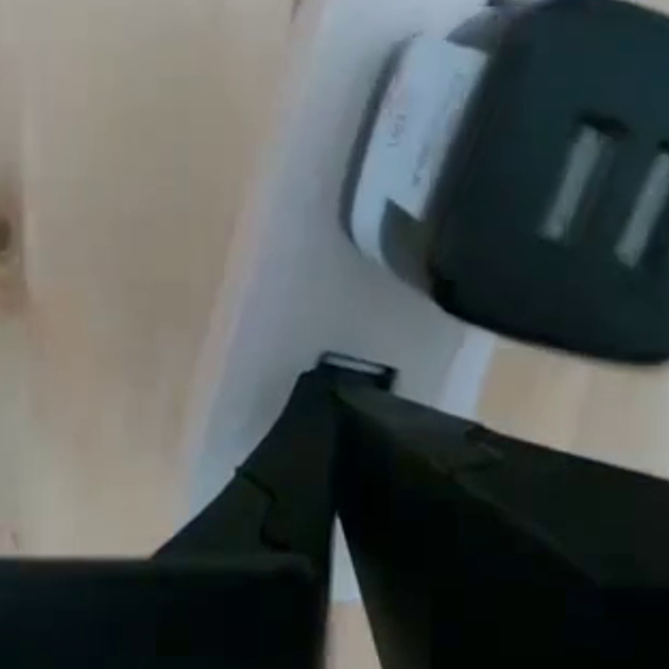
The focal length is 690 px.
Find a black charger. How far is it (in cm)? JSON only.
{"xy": [580, 146], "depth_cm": 8.2}
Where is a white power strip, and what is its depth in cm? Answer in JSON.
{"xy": [313, 302], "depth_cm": 11.1}
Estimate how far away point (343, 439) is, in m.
0.092
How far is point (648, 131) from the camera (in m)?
0.082
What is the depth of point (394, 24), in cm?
10.2
